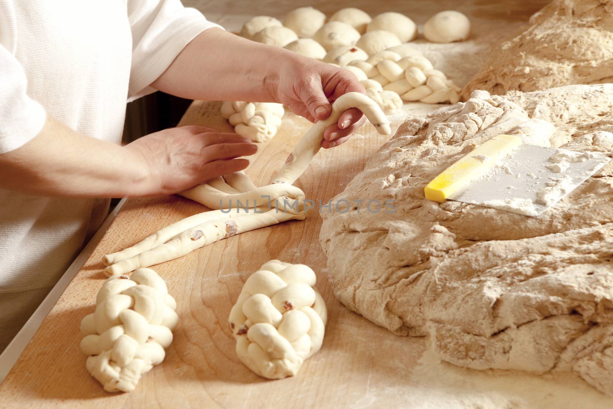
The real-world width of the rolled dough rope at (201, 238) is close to 2.7 cm.
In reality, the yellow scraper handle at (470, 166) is 2.9 cm wide.
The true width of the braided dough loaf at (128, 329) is 9.1 cm.
